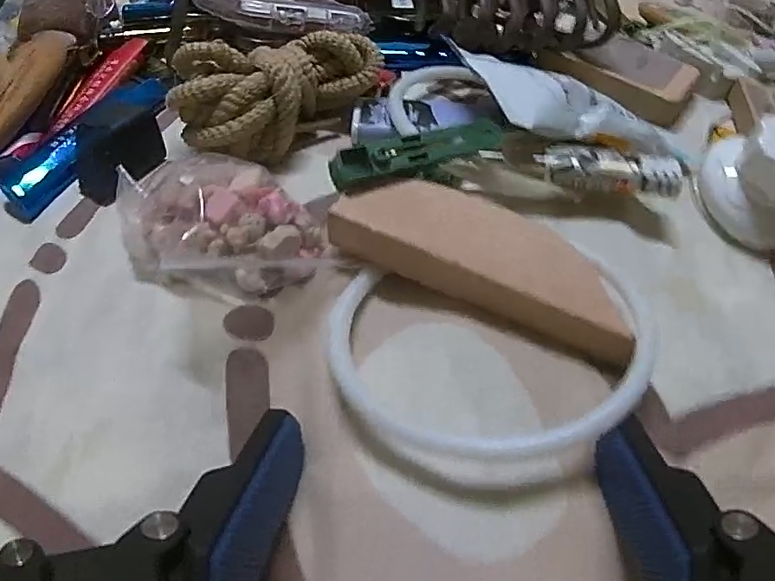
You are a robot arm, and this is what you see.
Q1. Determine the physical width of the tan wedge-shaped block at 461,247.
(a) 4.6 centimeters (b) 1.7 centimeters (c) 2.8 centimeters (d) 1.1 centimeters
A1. c

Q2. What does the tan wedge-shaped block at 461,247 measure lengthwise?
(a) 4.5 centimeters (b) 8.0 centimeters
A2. b

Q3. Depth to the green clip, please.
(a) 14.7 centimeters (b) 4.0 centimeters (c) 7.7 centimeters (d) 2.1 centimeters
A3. a

